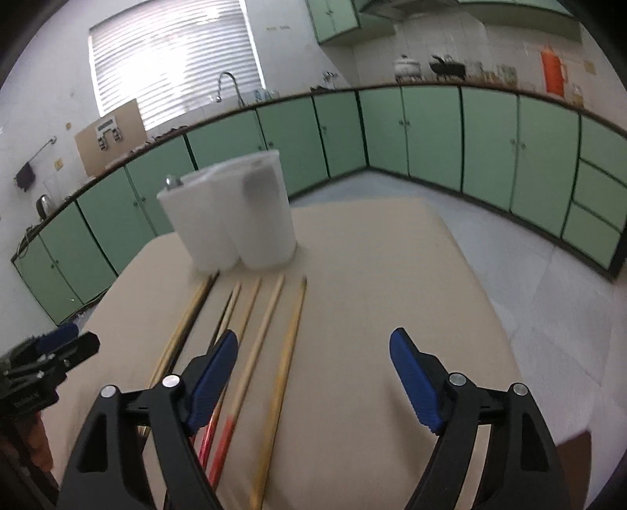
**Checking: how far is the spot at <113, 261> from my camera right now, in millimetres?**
Approximately 1246 mm.

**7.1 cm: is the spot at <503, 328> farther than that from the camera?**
yes

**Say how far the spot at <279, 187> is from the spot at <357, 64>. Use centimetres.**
Around 278.0 cm, point to point.

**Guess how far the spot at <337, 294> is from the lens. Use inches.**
I'd say 8.9 in.

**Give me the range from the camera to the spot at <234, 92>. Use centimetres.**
Close to 158.1 cm.

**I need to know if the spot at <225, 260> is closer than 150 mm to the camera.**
no

